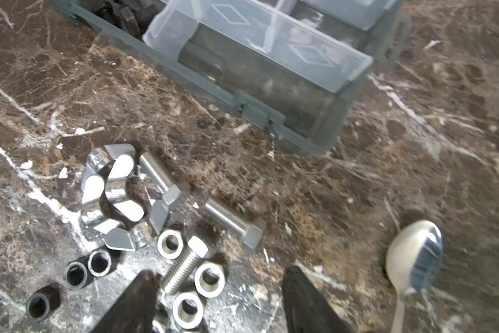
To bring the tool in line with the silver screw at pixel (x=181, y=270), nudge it left.
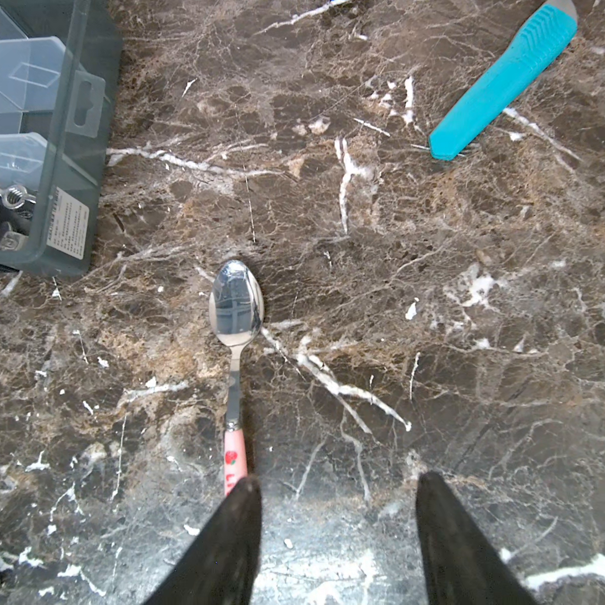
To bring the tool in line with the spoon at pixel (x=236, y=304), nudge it left.
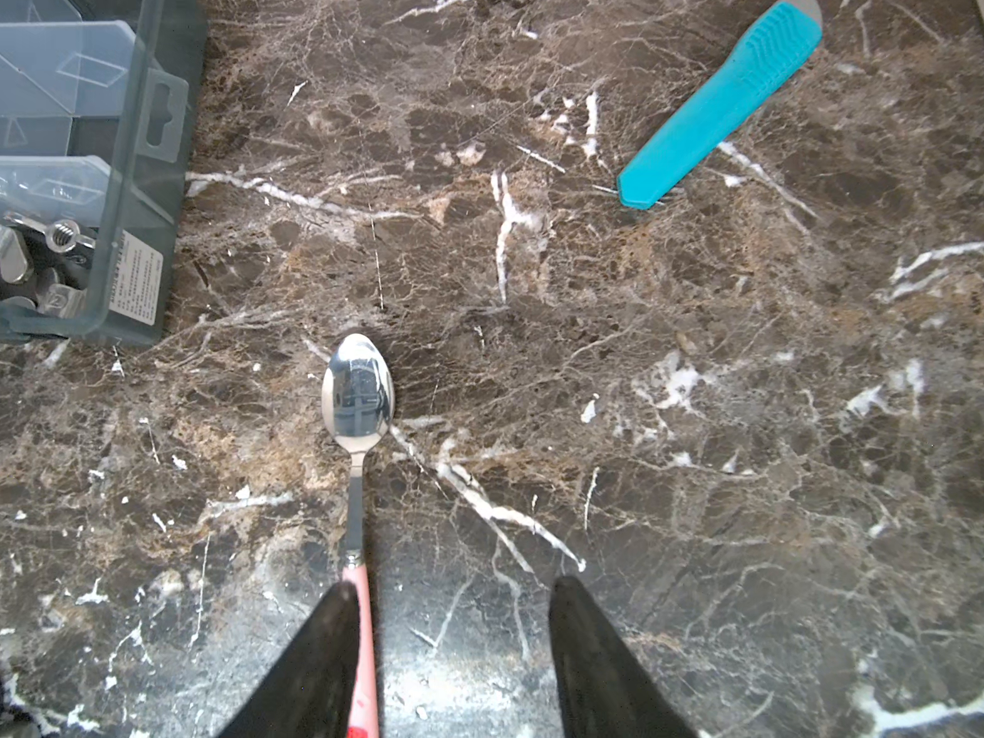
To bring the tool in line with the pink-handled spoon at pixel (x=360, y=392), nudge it left.
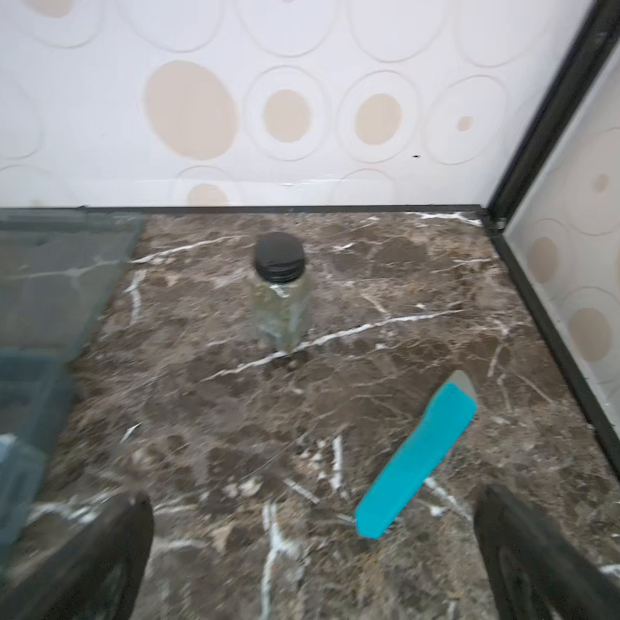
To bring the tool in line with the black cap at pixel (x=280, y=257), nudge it left.
